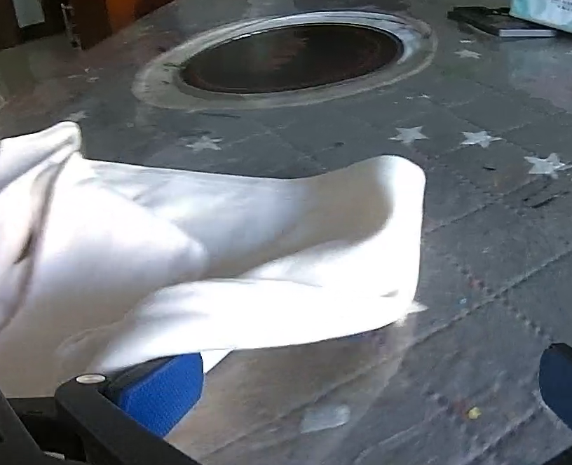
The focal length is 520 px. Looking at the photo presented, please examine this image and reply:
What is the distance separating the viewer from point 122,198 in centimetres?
27.6

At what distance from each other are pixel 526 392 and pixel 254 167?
0.229 m

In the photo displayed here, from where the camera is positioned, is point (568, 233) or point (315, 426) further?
point (568, 233)

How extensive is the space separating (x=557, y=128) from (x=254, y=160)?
0.710 feet

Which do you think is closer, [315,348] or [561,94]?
[315,348]

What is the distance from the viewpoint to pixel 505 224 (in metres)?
0.253

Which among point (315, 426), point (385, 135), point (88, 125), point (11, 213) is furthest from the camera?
point (88, 125)

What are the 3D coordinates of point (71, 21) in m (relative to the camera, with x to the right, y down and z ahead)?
(-1.719, -1.590, 3.561)

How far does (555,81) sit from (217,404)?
386 millimetres

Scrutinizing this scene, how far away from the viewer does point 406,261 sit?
21.3 centimetres

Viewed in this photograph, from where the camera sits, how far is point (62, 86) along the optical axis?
2.032ft

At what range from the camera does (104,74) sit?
62.2cm

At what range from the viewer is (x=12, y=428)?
0.225 feet

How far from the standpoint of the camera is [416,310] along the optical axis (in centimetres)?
21.7

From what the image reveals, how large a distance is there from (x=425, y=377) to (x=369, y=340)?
30mm

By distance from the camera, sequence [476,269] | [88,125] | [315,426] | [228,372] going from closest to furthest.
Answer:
[315,426] → [228,372] → [476,269] → [88,125]

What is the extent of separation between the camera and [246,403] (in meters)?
0.192

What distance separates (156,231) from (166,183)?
76mm

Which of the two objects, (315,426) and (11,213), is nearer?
(315,426)

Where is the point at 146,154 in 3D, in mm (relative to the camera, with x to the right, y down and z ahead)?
(-109, -59, 392)

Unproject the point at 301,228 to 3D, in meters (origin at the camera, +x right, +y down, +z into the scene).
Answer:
(0.008, -0.002, 0.267)

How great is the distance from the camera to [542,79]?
40.6 centimetres

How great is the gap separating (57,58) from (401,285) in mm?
4195
